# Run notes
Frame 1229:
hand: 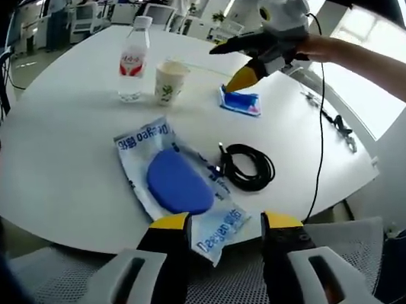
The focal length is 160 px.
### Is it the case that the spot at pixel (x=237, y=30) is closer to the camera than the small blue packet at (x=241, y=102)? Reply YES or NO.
NO

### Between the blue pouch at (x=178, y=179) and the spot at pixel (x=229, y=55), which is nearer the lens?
blue pouch at (x=178, y=179)

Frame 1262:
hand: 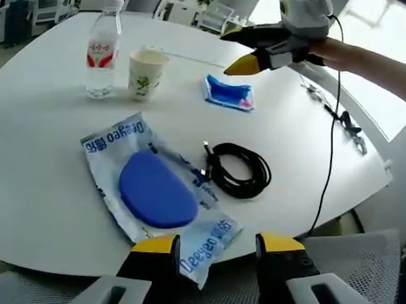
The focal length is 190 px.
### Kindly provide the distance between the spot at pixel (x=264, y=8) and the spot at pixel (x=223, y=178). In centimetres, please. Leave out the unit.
443.7

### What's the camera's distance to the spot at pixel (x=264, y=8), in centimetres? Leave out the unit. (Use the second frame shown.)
303.4

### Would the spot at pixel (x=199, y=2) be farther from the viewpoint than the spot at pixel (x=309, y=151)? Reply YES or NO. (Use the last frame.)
YES

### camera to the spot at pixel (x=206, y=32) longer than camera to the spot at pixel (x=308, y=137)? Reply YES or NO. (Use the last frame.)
YES

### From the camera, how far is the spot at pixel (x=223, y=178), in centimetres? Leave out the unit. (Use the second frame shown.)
26.1

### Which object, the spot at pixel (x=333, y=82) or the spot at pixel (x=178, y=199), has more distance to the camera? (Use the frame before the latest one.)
spot at pixel (x=333, y=82)

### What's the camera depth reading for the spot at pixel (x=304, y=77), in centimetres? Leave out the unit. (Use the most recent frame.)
132.7

